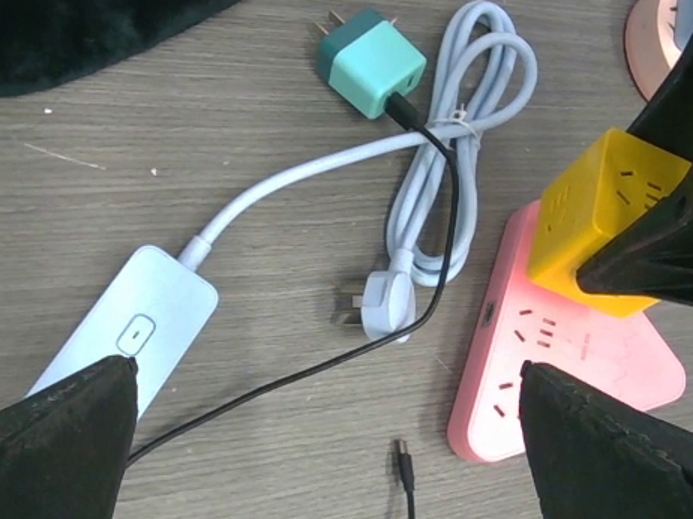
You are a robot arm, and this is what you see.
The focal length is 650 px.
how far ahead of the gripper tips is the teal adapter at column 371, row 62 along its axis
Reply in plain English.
To be level with the teal adapter at column 371, row 62, the gripper must still advance 8.8 inches.
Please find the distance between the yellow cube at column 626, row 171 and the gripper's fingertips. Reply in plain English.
The Euclidean distance from the gripper fingertips to the yellow cube at column 626, row 171 is 8.0 inches.
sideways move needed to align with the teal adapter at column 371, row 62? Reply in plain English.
The off-center distance of the teal adapter at column 371, row 62 from the gripper centerline is 0.8 inches right.
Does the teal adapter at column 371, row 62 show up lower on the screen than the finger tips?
No.
